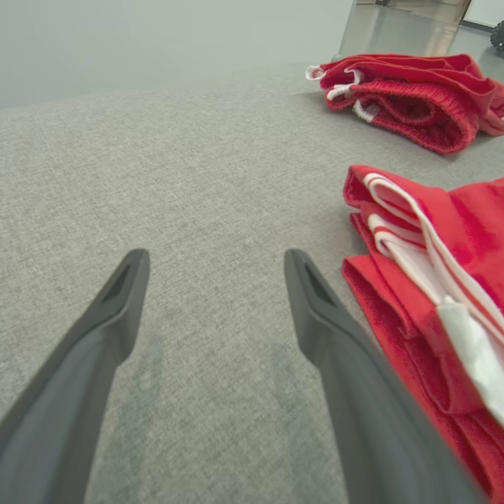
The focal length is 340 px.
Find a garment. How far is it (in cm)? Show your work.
Position in the image: (428, 96)
Endpoints: (411, 56), (411, 138)
Size in pixels = 138 - 56 = 82 px
Real size: about 6.5 cm
Distance = focal length * real size / size in pixels = 340 * 6.5 / 82 = 27.0 cm
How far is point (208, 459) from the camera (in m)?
0.103
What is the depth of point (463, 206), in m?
0.173
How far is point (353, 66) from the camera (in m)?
0.297
